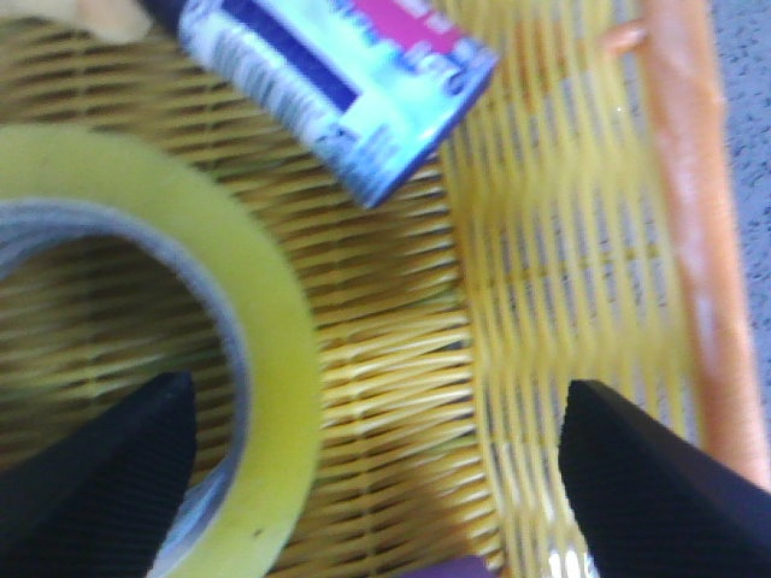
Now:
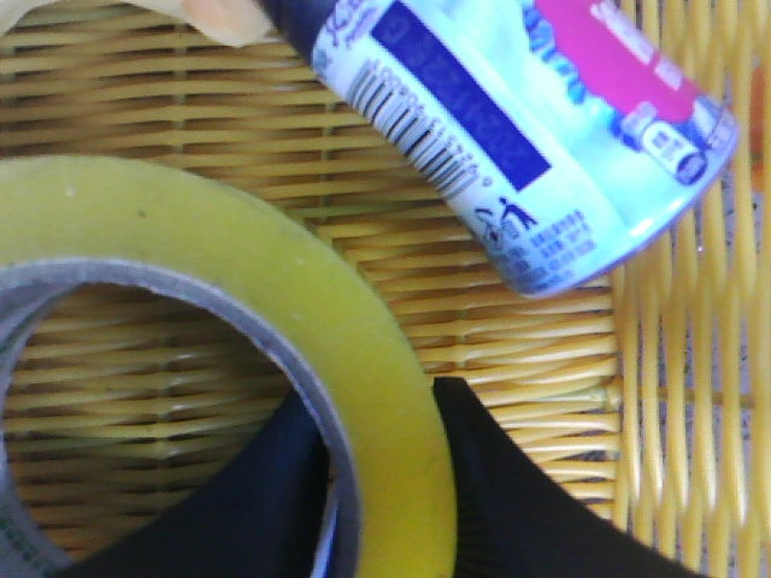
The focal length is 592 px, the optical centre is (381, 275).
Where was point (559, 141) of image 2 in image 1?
[364, 74]
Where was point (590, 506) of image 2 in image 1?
on the gripper
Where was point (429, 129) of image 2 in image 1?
[274, 79]
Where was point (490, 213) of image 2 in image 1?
[327, 139]
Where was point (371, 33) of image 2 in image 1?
[221, 7]
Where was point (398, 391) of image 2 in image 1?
[264, 262]
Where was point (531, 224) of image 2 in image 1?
[355, 141]
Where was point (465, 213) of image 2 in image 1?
[312, 146]
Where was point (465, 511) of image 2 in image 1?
on the gripper
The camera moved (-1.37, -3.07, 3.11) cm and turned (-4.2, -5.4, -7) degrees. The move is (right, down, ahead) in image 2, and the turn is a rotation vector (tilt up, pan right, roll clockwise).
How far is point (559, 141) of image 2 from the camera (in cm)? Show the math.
Match in image 1: (364, 74)
Lens distortion: small
Without the rotation = (364, 74) rotated by (4.2, 5.4, 7) degrees = (448, 26)
Shift in y = 26 - 141 = -115 px
Pixels from centre = 26 - 275 = -249 px
Depth = (focal length * move down - pixels from centre * move ahead) / shift = (592 * (-3.07) - (-249) * 3.11) / (-115) = (-1817.44 - (-774.39)) / (-115) = -1043.05 / (-115) = 9.1 cm
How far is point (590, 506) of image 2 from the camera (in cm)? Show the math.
Match in image 1: it moves with the camera, so can't triangulate
Depth ~ 6.7 cm
